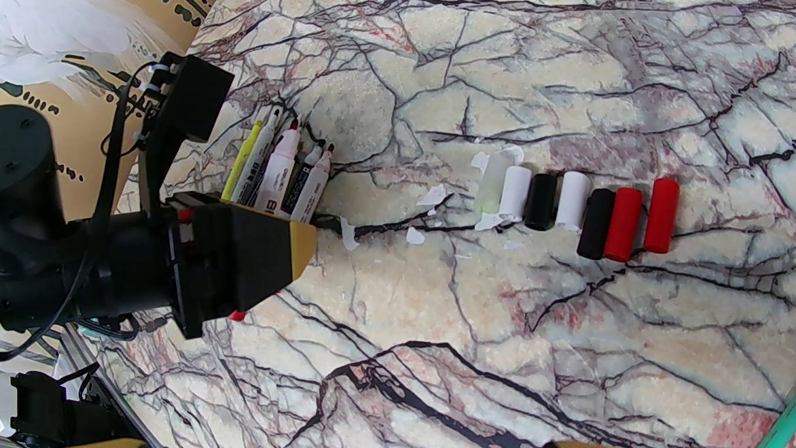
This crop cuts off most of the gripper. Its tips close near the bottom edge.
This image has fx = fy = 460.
axial distance tip to the pen caps: 15.1 cm
axial distance tip to the red cap: 11.6 cm
lateral gap from the gripper to the pen caps: right by 12.2 cm
